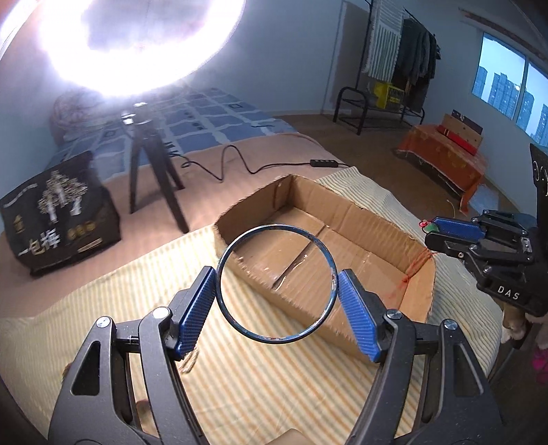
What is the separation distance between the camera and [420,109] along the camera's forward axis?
174.5 cm

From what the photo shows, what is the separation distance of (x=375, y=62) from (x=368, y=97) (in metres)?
0.38

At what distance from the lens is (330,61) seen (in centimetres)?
153.8

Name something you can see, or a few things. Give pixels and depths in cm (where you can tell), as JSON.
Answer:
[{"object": "thin dark bangle", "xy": [276, 284]}, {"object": "striped mat", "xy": [240, 378], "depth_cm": 17.4}, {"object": "open cardboard box", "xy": [385, 219]}]

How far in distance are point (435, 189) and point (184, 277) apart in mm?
1568

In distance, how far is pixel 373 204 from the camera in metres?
0.39

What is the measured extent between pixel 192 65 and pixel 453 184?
1.68 meters

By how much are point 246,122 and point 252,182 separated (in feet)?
1.33

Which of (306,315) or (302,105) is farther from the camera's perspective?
(302,105)

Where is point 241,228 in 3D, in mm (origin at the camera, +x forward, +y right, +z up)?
(287, -43, -7)

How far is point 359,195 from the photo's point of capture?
405mm

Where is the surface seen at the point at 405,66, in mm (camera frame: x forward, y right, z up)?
(1352, 1293, 1522)

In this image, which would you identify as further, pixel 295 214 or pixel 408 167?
pixel 408 167

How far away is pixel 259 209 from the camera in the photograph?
30.6 cm

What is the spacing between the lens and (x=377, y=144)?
1547mm

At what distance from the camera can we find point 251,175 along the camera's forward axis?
1.412 ft

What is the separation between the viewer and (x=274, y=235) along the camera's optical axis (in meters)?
0.31

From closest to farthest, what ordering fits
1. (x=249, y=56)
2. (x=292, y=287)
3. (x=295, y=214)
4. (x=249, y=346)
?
(x=249, y=346)
(x=292, y=287)
(x=295, y=214)
(x=249, y=56)
